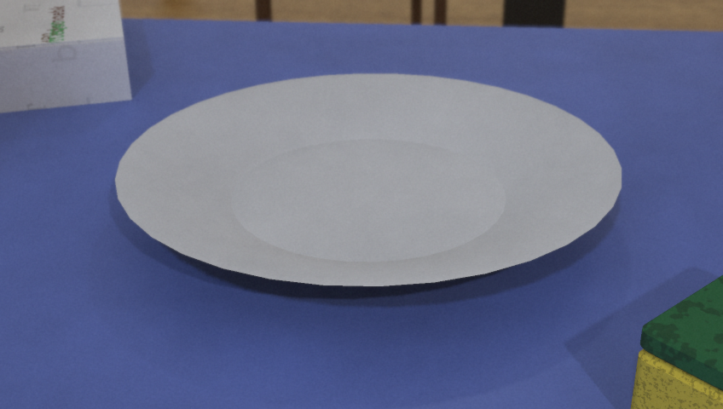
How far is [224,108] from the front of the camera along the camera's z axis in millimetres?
362

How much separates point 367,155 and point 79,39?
5.49 inches

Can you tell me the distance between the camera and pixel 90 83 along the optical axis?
16.05 inches

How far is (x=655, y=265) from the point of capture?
286 millimetres

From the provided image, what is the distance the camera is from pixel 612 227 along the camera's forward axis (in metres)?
0.307

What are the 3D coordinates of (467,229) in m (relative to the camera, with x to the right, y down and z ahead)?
(0.033, 0.008, 0.299)

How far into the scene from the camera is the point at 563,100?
0.409 metres

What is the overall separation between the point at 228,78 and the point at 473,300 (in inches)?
8.24

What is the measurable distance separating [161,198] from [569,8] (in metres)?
3.269

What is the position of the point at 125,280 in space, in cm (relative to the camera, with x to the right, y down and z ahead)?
(-6.9, 2.2, 28.2)

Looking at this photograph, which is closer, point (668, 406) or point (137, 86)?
point (668, 406)

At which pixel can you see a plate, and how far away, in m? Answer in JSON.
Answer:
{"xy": [368, 180], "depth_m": 0.331}

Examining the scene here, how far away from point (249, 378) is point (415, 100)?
0.546 feet

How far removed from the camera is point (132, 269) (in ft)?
0.944

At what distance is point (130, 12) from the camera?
341.5 centimetres

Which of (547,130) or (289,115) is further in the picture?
(289,115)

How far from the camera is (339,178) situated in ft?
1.092
